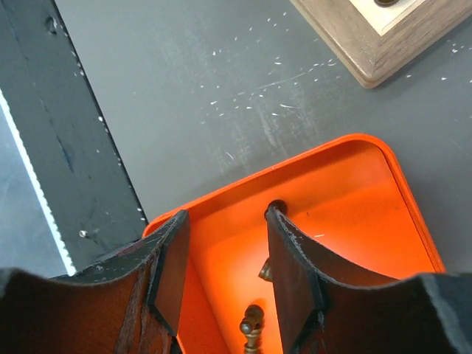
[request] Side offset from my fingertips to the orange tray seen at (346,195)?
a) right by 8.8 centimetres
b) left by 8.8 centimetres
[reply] a) right by 8.8 centimetres
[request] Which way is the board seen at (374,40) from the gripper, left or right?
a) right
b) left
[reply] a) right
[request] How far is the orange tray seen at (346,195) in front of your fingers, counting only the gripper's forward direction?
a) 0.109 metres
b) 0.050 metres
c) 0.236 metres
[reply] b) 0.050 metres
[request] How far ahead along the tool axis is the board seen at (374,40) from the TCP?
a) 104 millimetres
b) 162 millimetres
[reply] a) 104 millimetres
